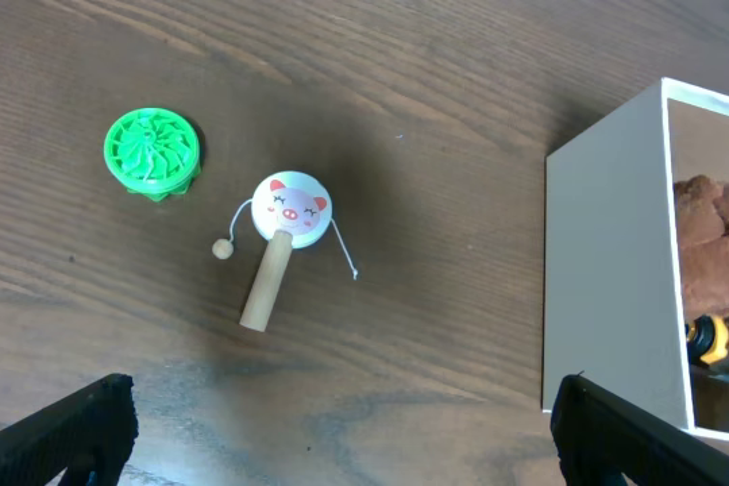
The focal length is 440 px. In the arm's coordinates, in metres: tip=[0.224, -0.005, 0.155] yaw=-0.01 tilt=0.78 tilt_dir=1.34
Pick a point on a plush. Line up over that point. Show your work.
Plush: at (720, 208)
Spot straight below the gripper: (272, 385)
Error right in the image: about 0.247 m
Error up in the image: about 0.101 m
Image right, in the arm's axes = (cos(yaw), sin(yaw)) = (cos(-0.01), sin(-0.01)) = (1.000, -0.010)
Image up, in the arm's axes = (-sin(yaw), cos(yaw)) = (0.010, 1.000)
Move = error right * image right + error up * image up = 0.247 * (1.000, -0.010) + 0.101 * (0.010, 1.000) = (0.248, 0.099) m
Target = tip + move = (0.224, -0.005) + (0.248, 0.099) = (0.472, 0.094) m
Length of the move = sqrt(0.248^2 + 0.099^2) = 0.267 m
Lined up to begin with (within 0.02 m)? 0.267 >= 0.02, so no
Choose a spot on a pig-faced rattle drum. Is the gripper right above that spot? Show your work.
Pig-faced rattle drum: at (290, 201)
Spot straight below the gripper: (272, 385)
Error right in the image: about 0.004 m
Error up in the image: about 0.109 m
Image right, in the arm's axes = (cos(yaw), sin(yaw)) = (cos(-0.01), sin(-0.01)) = (1.000, -0.010)
Image up, in the arm's axes = (-sin(yaw), cos(yaw)) = (0.010, 1.000)
Move = error right * image right + error up * image up = 0.004 * (1.000, -0.010) + 0.109 * (0.010, 1.000) = (0.005, 0.109) m
Target = tip + move = (0.224, -0.005) + (0.005, 0.109) = (0.229, 0.104) m
Length of the move = sqrt(0.005^2 + 0.109^2) = 0.109 m
Lined up (within 0.02 m)? 0.109 >= 0.02, so no
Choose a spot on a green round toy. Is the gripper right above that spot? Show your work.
Green round toy: at (150, 142)
Spot straight below the gripper: (272, 385)
Error right in the image: about -0.078 m
Error up in the image: about 0.130 m
Image right, in the arm's axes = (cos(yaw), sin(yaw)) = (cos(-0.01), sin(-0.01)) = (1.000, -0.010)
Image up, in the arm's axes = (-sin(yaw), cos(yaw)) = (0.010, 1.000)
Move = error right * image right + error up * image up = -0.078 * (1.000, -0.010) + 0.130 * (0.010, 1.000) = (-0.077, 0.131) m
Target = tip + move = (0.224, -0.005) + (-0.077, 0.131) = (0.147, 0.126) m
Length of the move = sqrt((-0.077)^2 + 0.131^2) = 0.152 m
Lined up (within 0.02 m)? 0.152 >= 0.02, so no
